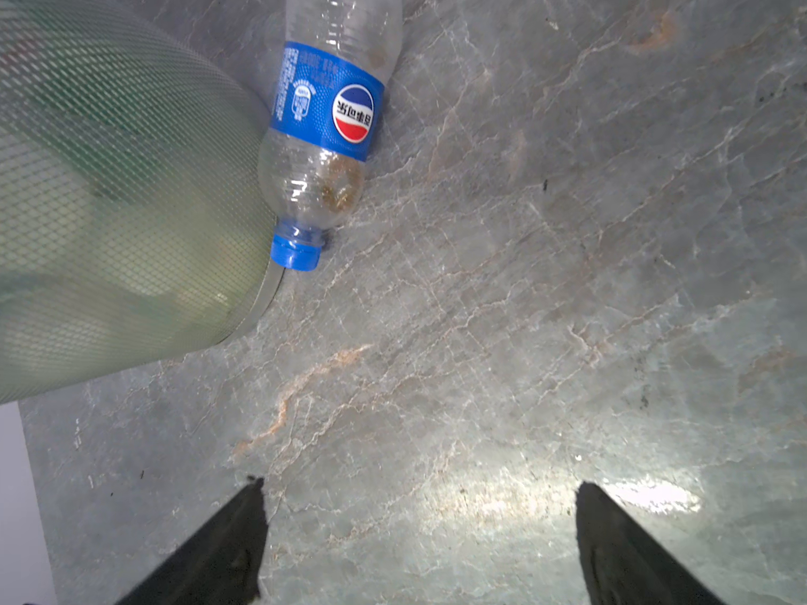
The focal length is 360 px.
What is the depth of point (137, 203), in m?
0.173
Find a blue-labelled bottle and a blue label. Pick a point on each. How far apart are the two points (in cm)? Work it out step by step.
Blue-labelled bottle: pixel (344, 26), depth ≈ 18.2 cm
Blue label: pixel (330, 95), depth ≈ 18.5 cm
Difference across the image ≈ 3.2 cm
Depth difference = 18.5 - 18.2 = 0.3 cm
Distance = sqrt(difference across the image^2 + depth difference^2) = sqrt(3.2^2 + 0.3^2) = 3.2 cm
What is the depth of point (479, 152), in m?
0.207
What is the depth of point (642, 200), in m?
0.175
